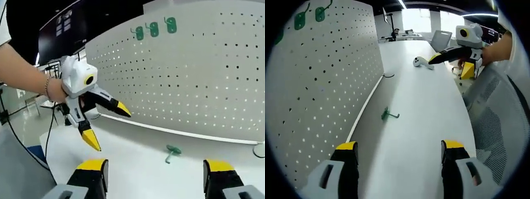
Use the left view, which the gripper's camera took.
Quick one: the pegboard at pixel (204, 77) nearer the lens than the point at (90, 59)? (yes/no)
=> yes
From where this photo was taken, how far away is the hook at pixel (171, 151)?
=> Estimated at 28.3cm.
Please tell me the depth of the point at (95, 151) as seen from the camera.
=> Its depth is about 34.8cm.
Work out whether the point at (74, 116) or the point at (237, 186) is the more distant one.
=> The point at (74, 116), by depth.
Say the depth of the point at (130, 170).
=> 25.4cm from the camera.
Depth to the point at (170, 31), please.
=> About 27.0cm from the camera.
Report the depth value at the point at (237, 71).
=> 19.3cm, roughly.
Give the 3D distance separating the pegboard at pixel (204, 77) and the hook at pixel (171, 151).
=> approx 20.5cm
